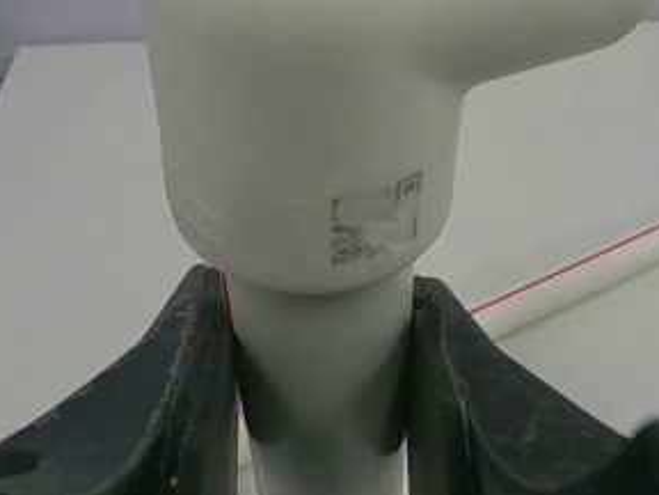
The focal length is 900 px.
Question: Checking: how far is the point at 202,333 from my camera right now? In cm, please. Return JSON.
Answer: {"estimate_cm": 11.6}

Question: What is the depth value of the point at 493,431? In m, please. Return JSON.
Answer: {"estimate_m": 0.083}

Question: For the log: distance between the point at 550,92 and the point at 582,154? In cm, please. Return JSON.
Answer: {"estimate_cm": 7.0}

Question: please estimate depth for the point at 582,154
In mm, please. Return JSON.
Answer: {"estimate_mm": 605}

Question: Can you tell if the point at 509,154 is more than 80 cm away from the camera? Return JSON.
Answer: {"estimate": false}

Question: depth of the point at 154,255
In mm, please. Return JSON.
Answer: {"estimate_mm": 562}

